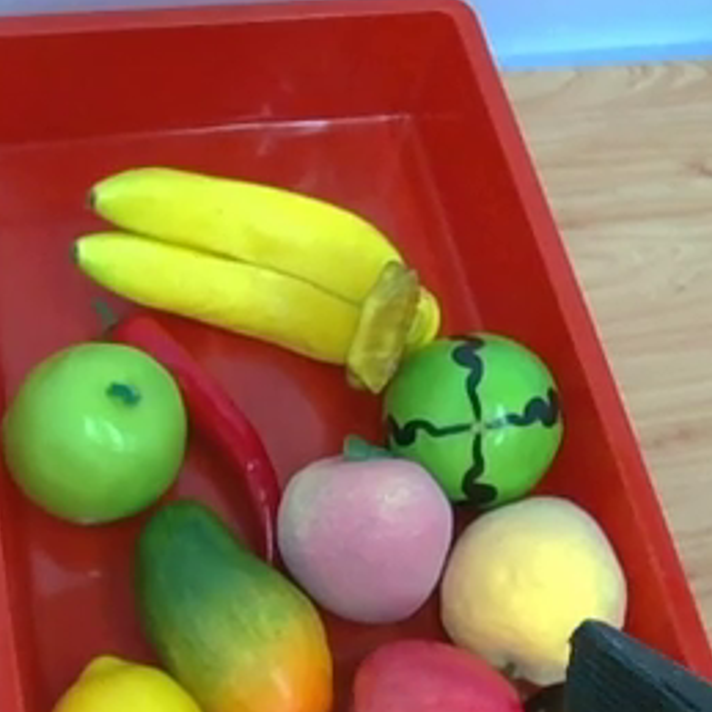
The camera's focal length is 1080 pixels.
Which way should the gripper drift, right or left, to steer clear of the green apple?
right
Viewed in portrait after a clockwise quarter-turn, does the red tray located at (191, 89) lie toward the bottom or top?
top
